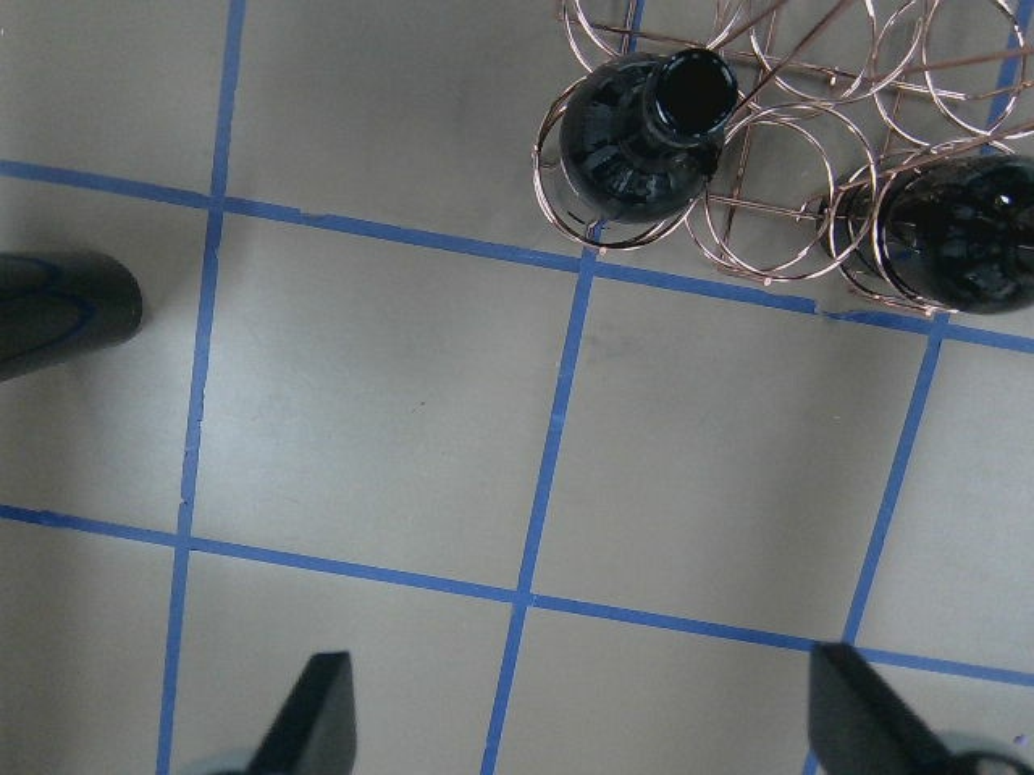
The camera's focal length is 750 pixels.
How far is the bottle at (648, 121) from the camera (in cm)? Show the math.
True size ≈ 6.7 cm
Edge pixels: (648, 55), (648, 222)
Size in pixels = 222 − 55 = 167 px
Depth = focal length × true size ÷ size in pixels = 750 × 6.7 ÷ 167 = 30.1 cm
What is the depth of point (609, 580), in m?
0.529
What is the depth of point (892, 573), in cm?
52.6
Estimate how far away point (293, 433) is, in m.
0.511
